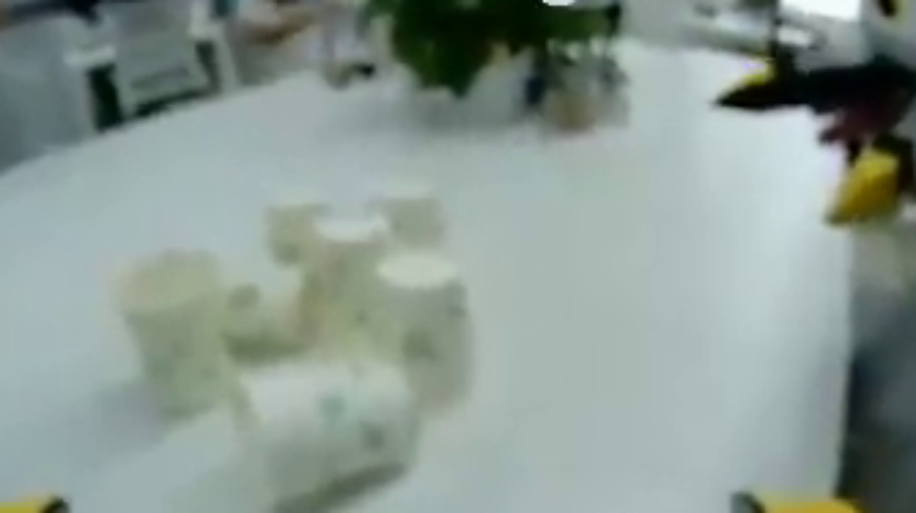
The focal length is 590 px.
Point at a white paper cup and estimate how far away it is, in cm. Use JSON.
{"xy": [171, 300], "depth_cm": 32.4}
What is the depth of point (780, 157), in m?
0.733
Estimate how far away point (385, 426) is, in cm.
28.1
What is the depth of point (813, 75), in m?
0.291
